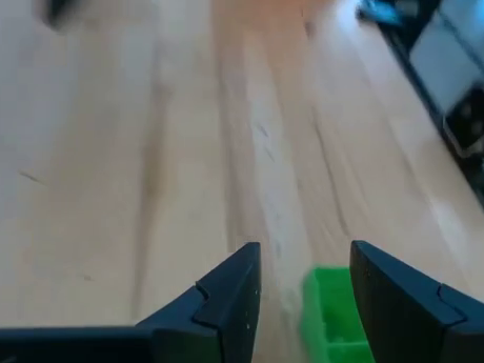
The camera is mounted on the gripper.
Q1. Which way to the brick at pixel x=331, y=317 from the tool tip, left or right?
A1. Right

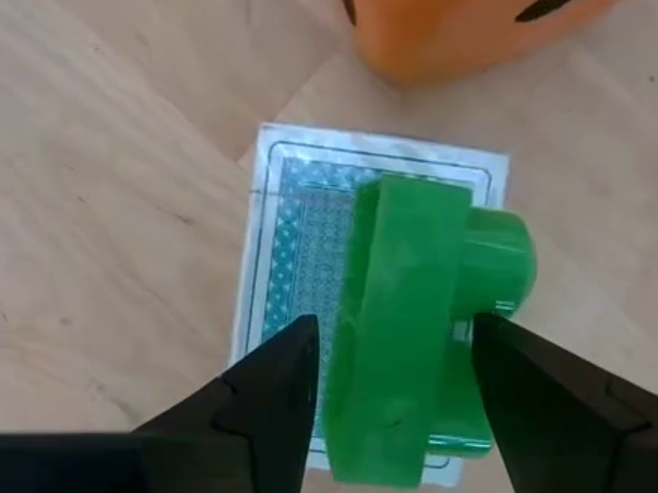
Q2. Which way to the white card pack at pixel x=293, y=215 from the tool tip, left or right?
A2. Left

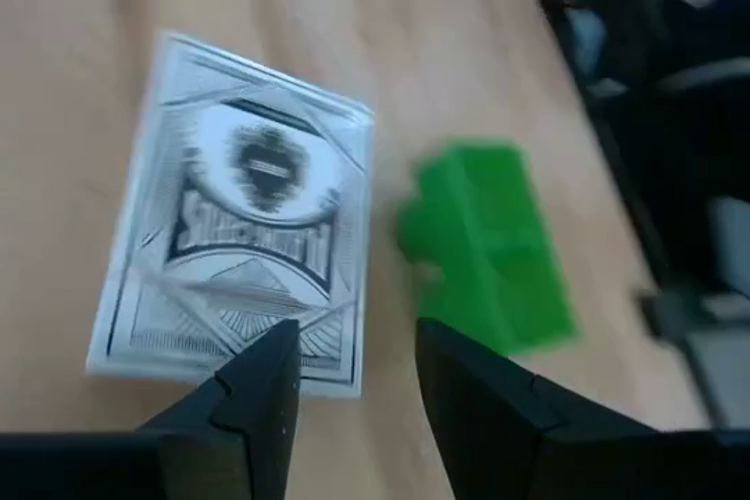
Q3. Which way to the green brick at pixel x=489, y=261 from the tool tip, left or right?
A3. Right

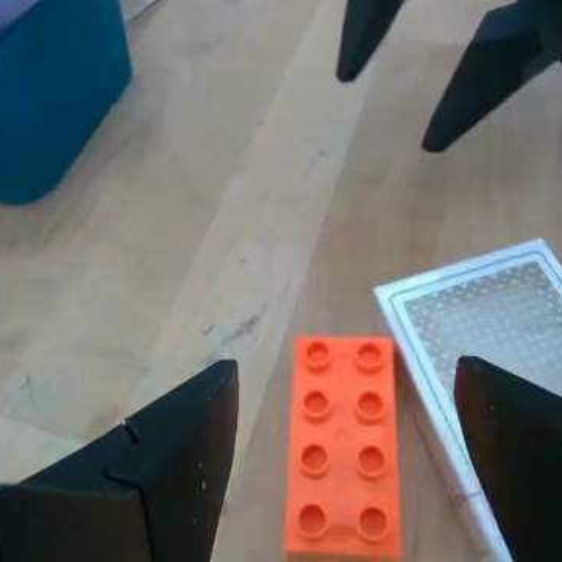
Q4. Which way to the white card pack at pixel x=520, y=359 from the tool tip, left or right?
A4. Right

